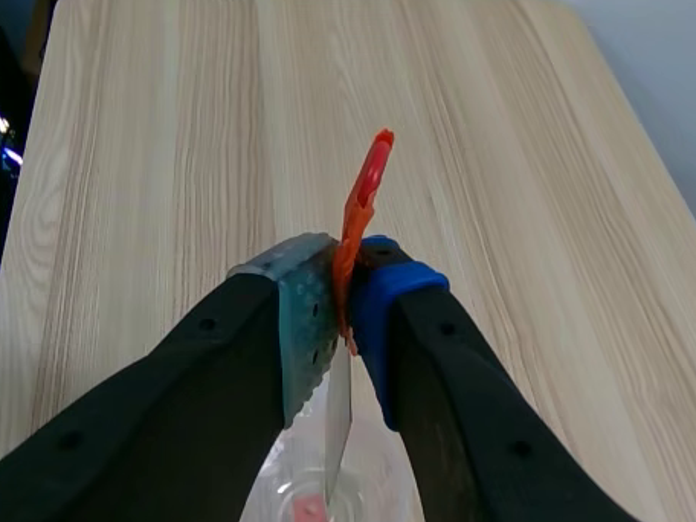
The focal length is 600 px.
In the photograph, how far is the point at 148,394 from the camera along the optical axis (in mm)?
75

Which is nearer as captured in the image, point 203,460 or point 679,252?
point 203,460

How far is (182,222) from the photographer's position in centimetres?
49.8

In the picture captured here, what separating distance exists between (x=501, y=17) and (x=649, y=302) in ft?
1.292

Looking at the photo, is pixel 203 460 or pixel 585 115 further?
pixel 585 115

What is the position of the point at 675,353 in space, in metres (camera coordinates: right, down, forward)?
(0.265, 0.075, 0.464)

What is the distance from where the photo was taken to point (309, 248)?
12.1 centimetres

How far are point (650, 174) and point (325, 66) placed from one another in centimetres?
34.8

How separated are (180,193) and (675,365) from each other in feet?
1.408

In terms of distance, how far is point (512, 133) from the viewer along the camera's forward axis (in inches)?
23.11

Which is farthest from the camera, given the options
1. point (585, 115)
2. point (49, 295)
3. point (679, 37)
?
point (679, 37)

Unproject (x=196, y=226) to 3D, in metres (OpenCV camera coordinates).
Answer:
(-0.122, -0.028, 0.496)

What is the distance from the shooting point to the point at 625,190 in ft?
1.830

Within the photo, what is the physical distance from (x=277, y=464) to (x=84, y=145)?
32.4cm

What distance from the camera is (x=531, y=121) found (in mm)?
600

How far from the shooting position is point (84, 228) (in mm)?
487

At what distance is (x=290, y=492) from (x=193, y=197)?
253 mm

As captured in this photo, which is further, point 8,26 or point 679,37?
point 8,26

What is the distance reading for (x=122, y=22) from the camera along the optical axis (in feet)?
2.047

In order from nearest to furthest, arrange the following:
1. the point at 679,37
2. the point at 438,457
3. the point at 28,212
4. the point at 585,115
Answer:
the point at 438,457 → the point at 28,212 → the point at 585,115 → the point at 679,37

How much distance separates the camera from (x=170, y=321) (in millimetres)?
449

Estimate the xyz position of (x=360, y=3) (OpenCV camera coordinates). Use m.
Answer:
(0.015, -0.296, 0.679)

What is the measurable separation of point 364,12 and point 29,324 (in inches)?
18.39
